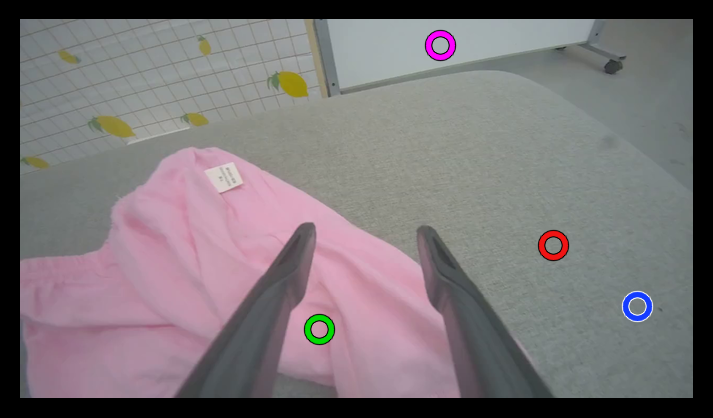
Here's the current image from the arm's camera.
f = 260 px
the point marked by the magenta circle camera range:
90.6 cm.
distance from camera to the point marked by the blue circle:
15.8 cm.
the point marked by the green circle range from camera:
15.4 cm.
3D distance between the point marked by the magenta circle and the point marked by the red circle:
95.2 cm.
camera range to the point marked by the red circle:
18.8 cm.
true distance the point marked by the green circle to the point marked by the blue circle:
20.3 cm.
